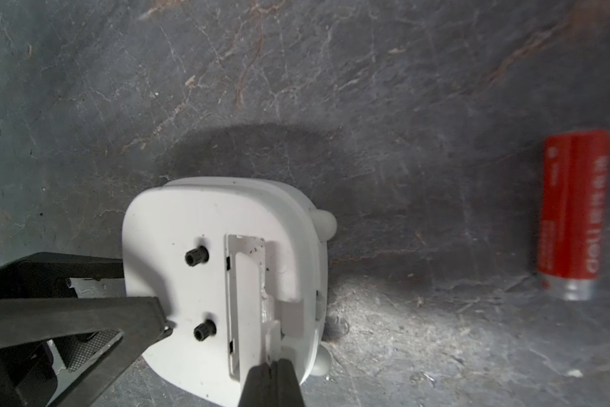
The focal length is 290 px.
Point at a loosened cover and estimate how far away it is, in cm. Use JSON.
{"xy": [247, 295], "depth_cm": 10.2}
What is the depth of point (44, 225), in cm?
22.8
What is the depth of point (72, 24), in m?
0.175
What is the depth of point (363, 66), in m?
0.112
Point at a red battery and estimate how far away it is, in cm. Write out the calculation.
Location: (574, 216)
Edges: (567, 299), (578, 131)
Size in the image = sqrt((578 - 567)^2 + (299 - 131)^2) = 168 px
True size ≈ 4.8 cm
Depth = focal length * true size / size in the image = 290 * 4.8 / 168 = 8.3 cm
